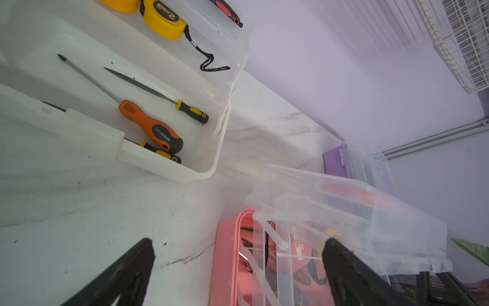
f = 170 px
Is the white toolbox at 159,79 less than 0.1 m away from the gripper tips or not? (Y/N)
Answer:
N.
